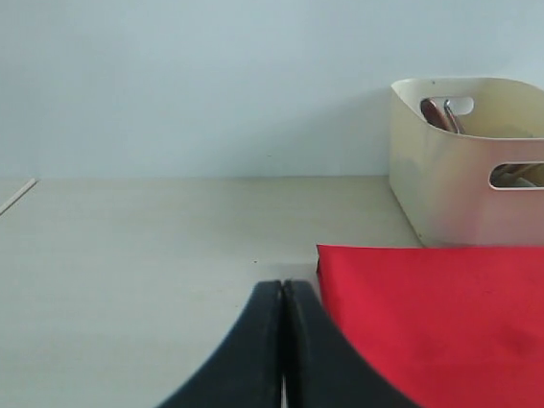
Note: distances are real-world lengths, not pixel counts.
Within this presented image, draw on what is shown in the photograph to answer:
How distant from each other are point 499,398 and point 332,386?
0.315 m

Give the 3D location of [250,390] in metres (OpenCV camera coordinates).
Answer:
(-0.003, 0.027, 0.071)

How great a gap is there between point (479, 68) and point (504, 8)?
0.245ft

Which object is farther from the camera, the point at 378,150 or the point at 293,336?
the point at 378,150

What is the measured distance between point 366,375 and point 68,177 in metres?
0.695

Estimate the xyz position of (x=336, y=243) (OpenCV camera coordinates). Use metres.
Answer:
(0.072, 0.044, 0.526)

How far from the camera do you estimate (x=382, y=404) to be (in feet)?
0.220

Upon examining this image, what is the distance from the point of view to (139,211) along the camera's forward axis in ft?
1.981

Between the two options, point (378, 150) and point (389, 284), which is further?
point (378, 150)

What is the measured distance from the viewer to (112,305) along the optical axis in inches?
17.48

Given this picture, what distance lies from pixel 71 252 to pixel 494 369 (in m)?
0.426

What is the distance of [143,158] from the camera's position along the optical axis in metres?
0.676

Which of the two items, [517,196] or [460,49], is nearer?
[517,196]

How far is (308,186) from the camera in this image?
655 mm

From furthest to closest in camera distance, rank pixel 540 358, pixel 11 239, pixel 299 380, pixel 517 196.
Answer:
pixel 11 239 → pixel 517 196 → pixel 540 358 → pixel 299 380

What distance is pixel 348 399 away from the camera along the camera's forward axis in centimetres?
6.9

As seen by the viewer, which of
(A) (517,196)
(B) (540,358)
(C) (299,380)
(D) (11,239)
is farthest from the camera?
(D) (11,239)

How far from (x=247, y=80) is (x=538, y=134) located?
1.183 feet

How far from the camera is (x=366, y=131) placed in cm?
64.8

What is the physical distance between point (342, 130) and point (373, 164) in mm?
71

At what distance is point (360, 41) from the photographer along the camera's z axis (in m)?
0.587

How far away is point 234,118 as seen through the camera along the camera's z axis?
642 mm

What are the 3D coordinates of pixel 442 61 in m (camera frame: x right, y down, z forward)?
(0.218, -0.182, 0.599)
